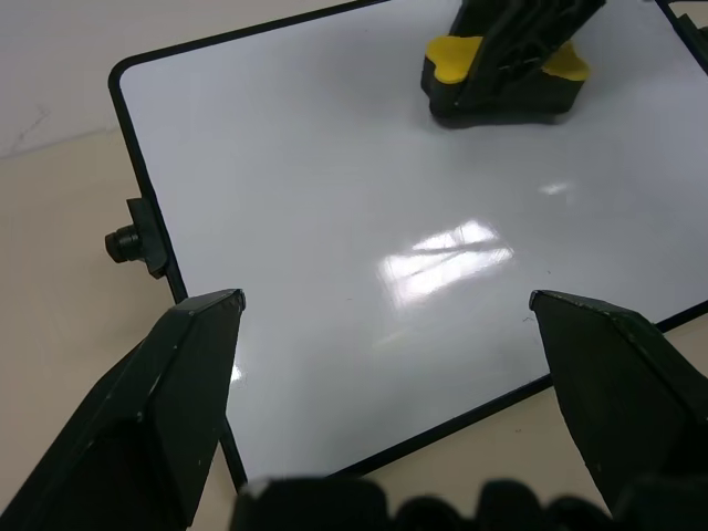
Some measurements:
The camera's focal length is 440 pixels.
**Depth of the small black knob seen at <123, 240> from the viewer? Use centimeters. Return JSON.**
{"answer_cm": 16.8}

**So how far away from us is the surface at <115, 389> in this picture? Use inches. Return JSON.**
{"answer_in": 2.4}

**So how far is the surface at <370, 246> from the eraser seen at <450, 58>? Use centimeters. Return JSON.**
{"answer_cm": 8.7}

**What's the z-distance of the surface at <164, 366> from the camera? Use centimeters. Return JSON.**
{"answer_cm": 6.4}

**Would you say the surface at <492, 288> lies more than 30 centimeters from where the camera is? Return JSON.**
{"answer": false}

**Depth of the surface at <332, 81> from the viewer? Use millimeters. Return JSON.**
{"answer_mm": 200}

